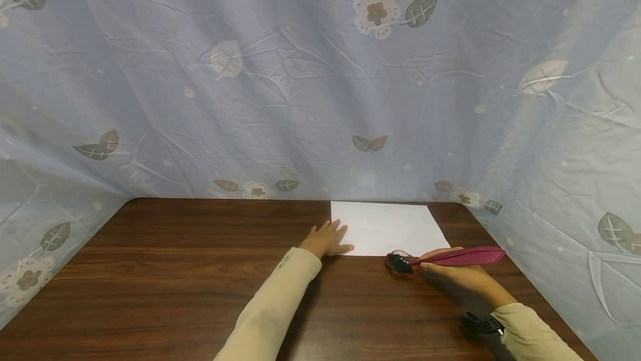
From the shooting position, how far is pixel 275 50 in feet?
1.45

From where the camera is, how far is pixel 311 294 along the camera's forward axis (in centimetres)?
48.2

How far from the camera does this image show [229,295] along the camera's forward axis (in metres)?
0.47

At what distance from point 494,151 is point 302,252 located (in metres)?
0.54

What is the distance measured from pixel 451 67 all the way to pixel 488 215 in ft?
1.53

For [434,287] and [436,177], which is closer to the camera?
[434,287]

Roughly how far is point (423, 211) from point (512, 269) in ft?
0.82

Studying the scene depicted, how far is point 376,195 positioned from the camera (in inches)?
28.84

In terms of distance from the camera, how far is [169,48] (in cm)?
43.0

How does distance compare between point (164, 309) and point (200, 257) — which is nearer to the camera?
point (164, 309)

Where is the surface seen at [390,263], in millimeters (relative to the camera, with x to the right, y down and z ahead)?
(153, 204, 533)

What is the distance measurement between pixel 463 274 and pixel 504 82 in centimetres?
41.8

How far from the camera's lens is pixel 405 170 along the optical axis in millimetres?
662

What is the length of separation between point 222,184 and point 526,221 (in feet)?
2.45

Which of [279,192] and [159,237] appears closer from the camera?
[159,237]

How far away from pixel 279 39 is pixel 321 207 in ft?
1.53

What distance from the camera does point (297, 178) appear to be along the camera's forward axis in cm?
67.0

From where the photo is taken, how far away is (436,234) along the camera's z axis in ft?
2.11

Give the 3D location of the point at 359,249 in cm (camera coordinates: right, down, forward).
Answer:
(9.1, 18.5, 57.6)

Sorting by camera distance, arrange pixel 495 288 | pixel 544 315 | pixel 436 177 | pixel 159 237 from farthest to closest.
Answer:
pixel 436 177 > pixel 159 237 > pixel 544 315 > pixel 495 288

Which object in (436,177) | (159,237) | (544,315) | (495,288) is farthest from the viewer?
(436,177)

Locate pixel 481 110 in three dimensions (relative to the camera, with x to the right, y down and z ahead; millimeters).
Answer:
(349, -165, 523)

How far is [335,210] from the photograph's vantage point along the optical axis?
27.98 inches
